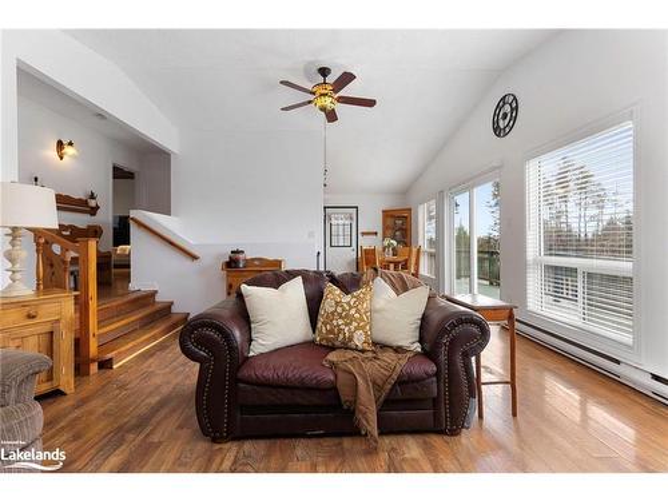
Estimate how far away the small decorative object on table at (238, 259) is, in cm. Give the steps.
Edge pixels: (237, 248), (237, 268)
Actual span ~ 28.5 cm
Apparent span = 268 - 248 = 20 px
Focal length ~ 340 px
Distance = focal length * actual span / apparent span = 340 * 28.5 / 20 = 484.5 cm
